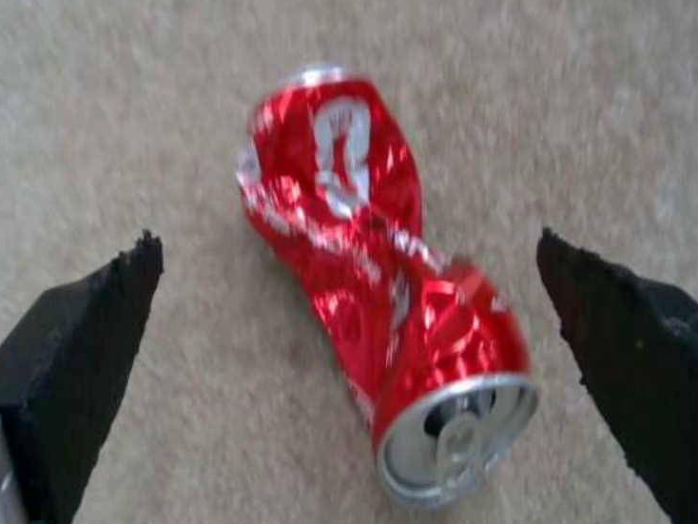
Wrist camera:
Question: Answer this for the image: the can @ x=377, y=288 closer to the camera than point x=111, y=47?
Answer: yes

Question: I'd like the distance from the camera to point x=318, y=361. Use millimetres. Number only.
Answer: 191

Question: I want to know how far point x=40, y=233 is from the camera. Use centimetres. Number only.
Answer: 18.7

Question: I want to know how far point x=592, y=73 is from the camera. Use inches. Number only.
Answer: 10.7

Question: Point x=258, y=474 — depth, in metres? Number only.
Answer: 0.173

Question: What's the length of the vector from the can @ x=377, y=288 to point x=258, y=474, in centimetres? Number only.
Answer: 6.9

